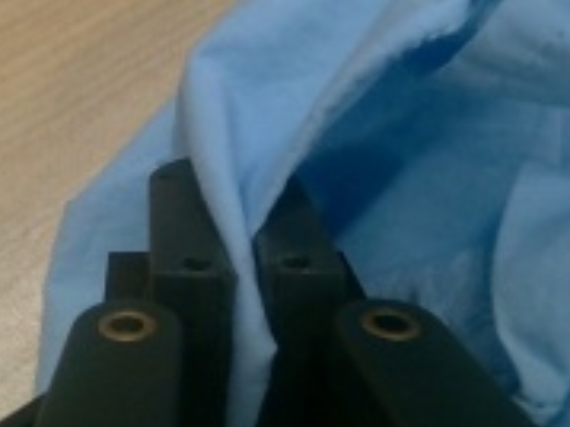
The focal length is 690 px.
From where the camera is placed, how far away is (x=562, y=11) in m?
0.100

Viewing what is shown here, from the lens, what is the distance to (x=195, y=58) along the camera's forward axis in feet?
0.318

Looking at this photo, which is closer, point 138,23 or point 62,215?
point 62,215

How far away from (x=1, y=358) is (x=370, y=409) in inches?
2.75

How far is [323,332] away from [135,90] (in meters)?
0.070

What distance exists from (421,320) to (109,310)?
0.109 ft

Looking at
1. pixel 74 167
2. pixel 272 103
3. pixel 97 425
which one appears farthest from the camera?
pixel 74 167

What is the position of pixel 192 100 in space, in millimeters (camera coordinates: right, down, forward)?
(-13, -16, 95)

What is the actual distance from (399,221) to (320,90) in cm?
2.7

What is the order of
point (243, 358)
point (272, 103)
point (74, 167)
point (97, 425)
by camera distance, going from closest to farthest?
point (97, 425) < point (243, 358) < point (272, 103) < point (74, 167)

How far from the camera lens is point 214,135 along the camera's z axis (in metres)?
0.093

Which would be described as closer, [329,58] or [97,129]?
[329,58]

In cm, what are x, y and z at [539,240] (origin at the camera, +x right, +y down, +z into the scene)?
(3.8, 0.4, 11.5)

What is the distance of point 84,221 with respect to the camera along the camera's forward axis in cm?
11.1

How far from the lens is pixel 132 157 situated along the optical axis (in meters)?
0.118

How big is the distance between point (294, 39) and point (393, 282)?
0.041 metres

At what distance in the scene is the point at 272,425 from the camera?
0.272 feet

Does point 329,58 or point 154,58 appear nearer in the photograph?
point 329,58

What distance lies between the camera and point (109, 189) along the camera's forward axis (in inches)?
4.40

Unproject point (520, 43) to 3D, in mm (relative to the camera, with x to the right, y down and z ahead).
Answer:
(32, -24, 104)

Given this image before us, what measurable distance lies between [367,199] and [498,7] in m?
0.034

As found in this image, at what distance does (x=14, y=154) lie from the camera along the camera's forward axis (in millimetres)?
121

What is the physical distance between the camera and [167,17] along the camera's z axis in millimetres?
138
